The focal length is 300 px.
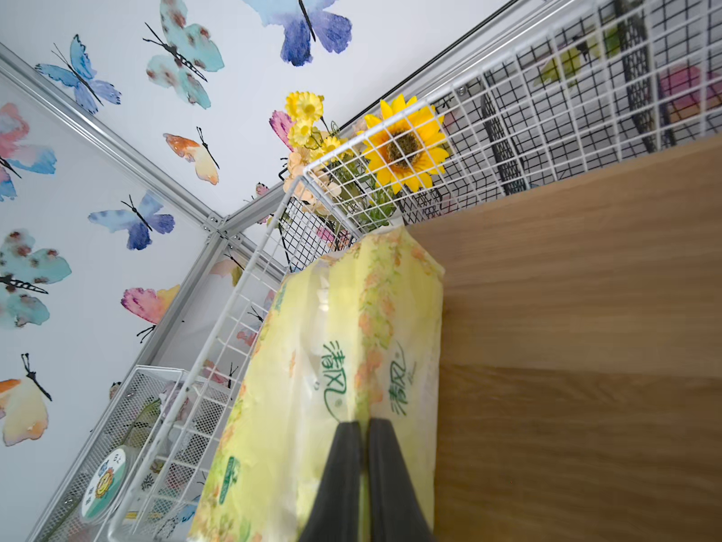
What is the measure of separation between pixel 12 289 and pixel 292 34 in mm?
547

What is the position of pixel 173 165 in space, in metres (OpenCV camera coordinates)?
(-0.367, -0.193, 0.583)

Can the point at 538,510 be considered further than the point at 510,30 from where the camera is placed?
No

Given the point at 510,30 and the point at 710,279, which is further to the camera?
the point at 510,30

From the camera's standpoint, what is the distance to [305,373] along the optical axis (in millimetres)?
114

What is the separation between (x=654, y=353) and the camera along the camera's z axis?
10.0 centimetres

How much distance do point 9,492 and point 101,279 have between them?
301 millimetres

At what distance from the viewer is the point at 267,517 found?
98 mm

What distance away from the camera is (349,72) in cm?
39.1

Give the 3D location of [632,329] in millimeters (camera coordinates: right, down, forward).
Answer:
(94, 19, 106)

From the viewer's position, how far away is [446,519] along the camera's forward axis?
0.360 ft

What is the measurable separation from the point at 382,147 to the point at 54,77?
59.6 cm

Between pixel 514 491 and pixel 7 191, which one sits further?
pixel 7 191

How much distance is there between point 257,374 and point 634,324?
0.485 feet

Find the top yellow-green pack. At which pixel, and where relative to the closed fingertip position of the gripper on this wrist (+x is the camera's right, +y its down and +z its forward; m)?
[333, 337], offset (-0.009, -0.027, 0.019)

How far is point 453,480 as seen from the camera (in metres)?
0.115

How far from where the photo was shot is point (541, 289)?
0.133 m

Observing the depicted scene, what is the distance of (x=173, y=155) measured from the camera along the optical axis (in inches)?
22.23
